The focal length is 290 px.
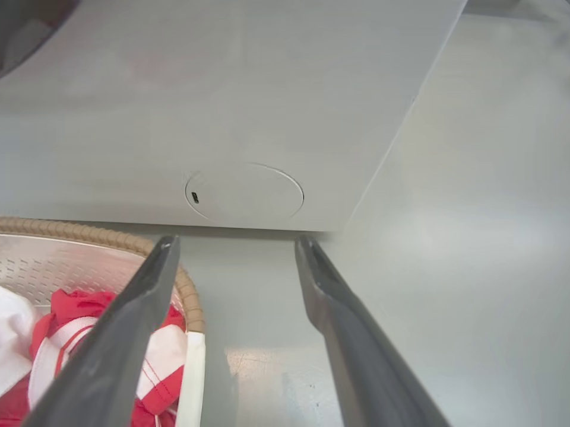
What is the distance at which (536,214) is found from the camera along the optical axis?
0.43 m

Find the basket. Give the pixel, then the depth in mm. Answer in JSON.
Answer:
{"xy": [16, 225], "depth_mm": 214}

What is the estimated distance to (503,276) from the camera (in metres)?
0.38

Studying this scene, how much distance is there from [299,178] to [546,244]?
0.35m

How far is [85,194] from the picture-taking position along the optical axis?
0.942 feet

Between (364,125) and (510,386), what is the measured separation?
303 millimetres

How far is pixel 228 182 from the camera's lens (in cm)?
28.8

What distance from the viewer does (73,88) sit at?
0.620 ft

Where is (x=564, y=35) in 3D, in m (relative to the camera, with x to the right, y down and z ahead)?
(0.641, -0.410, 0.741)

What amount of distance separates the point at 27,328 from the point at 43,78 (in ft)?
0.61

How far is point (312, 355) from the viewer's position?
307 millimetres

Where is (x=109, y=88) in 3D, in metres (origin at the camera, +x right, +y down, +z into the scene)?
(-0.121, -0.087, 0.193)

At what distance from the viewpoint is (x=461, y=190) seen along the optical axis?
448mm

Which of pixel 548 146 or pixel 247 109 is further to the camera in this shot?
pixel 548 146

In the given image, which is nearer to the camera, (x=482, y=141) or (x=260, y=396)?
(x=260, y=396)

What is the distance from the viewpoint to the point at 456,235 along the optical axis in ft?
1.32

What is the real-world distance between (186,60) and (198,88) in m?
0.02

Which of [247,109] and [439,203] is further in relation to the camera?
[439,203]
